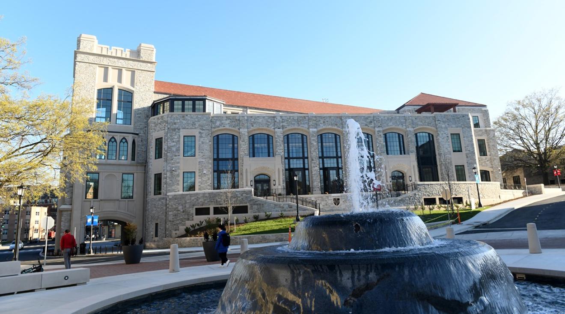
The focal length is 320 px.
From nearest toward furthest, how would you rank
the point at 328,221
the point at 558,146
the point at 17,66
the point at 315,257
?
the point at 315,257 < the point at 328,221 < the point at 17,66 < the point at 558,146

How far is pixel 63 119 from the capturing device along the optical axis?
61.2ft

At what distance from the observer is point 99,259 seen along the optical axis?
2114 cm

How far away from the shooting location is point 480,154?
45.7 meters

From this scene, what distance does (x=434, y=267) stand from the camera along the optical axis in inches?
143

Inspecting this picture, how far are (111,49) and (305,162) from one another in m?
27.2

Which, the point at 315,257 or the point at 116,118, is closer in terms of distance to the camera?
the point at 315,257

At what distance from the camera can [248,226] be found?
1113 inches

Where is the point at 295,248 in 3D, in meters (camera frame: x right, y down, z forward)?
(0.23, 1.53, 5.27)

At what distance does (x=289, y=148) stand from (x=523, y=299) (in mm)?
34194

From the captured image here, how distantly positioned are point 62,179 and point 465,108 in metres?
52.8

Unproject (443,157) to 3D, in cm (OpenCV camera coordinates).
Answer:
(2058, 3, 4041)

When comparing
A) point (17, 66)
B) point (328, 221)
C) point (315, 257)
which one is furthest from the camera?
point (17, 66)

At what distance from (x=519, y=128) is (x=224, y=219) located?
47.9 meters

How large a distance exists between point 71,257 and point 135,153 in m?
15.5

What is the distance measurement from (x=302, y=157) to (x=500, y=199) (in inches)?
956

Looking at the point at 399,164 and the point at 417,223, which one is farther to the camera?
the point at 399,164

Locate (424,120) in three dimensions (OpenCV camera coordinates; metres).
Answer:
(18.68, -4.82, 41.53)

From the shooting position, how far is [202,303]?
6.46 m

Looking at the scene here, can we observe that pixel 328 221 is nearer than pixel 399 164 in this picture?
Yes

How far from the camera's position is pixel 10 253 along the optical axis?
45719 mm

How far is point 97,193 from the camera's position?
34562 mm

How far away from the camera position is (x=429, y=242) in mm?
5215
